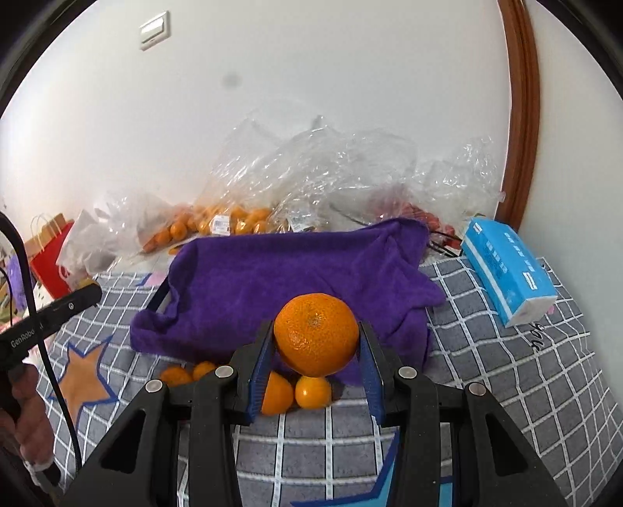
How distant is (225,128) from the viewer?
1.316 feet

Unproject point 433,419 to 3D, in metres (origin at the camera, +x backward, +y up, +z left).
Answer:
(-0.052, -0.044, -0.034)

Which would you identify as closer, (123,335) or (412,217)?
(123,335)

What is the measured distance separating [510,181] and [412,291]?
17.01 inches

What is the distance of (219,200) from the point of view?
16.95 inches

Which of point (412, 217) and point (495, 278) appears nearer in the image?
point (495, 278)

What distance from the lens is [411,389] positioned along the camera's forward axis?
6.6 cm

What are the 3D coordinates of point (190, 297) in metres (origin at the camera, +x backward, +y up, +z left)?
(-0.311, -0.045, 0.181)

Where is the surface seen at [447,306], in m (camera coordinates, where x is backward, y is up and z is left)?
(-0.263, -0.051, -0.163)

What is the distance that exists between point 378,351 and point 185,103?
0.547 m

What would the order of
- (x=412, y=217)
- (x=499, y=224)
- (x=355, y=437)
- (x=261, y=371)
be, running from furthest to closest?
(x=412, y=217) → (x=499, y=224) → (x=355, y=437) → (x=261, y=371)

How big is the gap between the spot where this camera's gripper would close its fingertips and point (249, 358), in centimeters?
5.3

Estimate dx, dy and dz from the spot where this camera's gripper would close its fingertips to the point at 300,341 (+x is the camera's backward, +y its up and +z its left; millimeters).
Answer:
(36, 6, 7)

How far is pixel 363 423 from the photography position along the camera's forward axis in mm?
176

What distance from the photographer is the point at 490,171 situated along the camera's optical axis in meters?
0.320

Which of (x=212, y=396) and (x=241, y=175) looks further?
(x=241, y=175)

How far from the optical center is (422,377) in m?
0.071

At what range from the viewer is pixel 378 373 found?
0.250 ft

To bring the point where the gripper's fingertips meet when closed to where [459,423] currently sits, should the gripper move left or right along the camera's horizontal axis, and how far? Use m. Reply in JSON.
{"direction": "right", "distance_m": 0.046}

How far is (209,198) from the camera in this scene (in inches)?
17.09

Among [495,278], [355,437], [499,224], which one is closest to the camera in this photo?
[355,437]

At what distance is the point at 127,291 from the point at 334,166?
41.7 cm

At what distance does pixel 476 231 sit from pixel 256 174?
37.6 centimetres

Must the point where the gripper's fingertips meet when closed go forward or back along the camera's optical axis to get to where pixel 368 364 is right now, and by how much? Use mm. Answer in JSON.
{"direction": "back", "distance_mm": 41}

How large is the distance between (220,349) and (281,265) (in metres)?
0.169

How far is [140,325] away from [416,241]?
0.401 metres

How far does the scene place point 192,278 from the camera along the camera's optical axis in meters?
0.343
